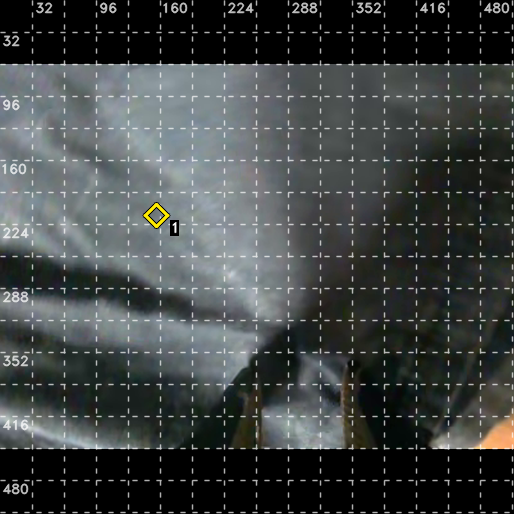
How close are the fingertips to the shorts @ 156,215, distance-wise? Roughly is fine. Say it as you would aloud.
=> Two inches
